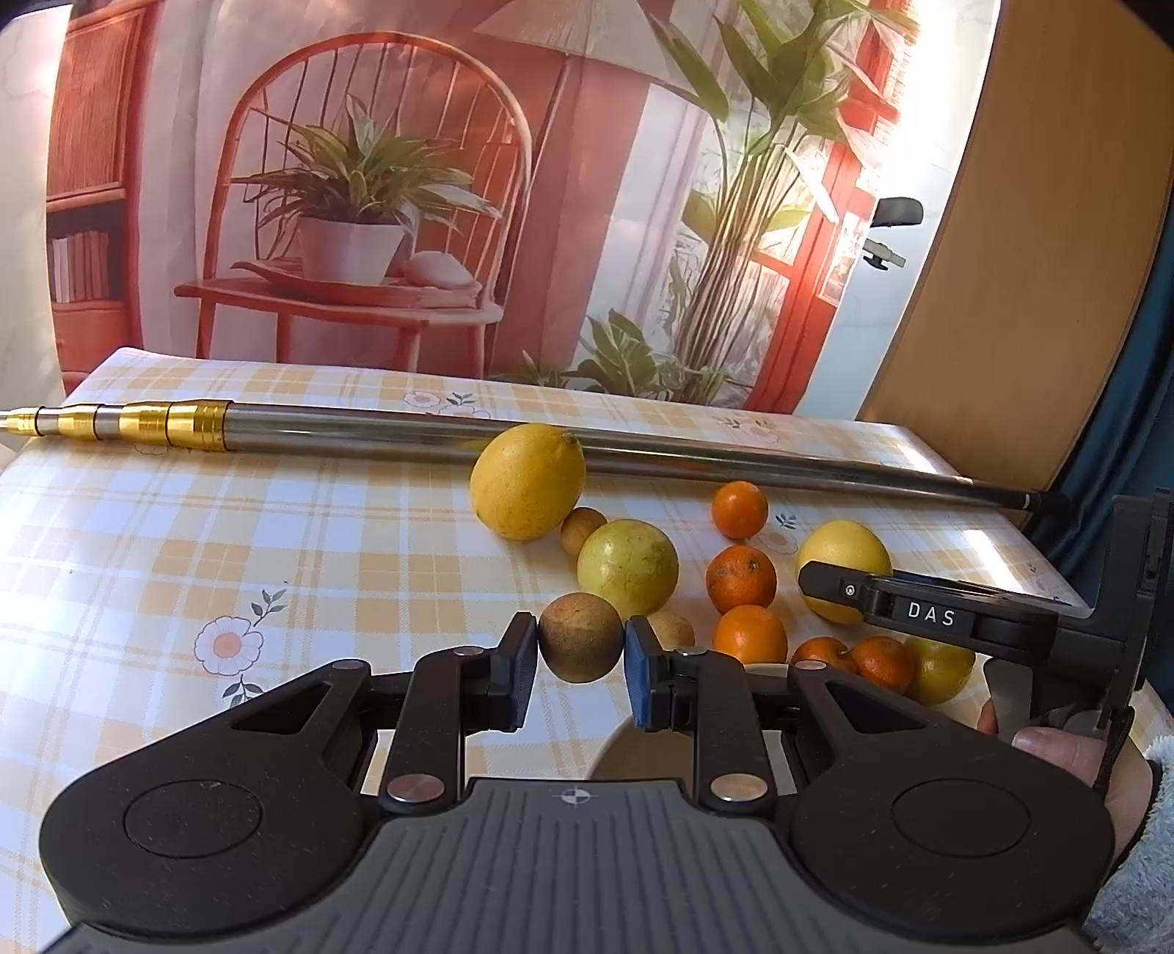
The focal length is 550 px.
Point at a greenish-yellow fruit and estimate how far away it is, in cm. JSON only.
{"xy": [629, 564], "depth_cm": 24.1}
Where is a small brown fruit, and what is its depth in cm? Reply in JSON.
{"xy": [580, 630], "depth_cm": 13.7}
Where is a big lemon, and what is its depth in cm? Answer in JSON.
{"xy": [527, 478], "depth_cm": 25.6}
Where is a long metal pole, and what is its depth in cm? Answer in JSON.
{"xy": [202, 425], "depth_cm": 26.5}
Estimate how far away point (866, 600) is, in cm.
21.2
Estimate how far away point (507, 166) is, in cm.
58.4
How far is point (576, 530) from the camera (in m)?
0.278
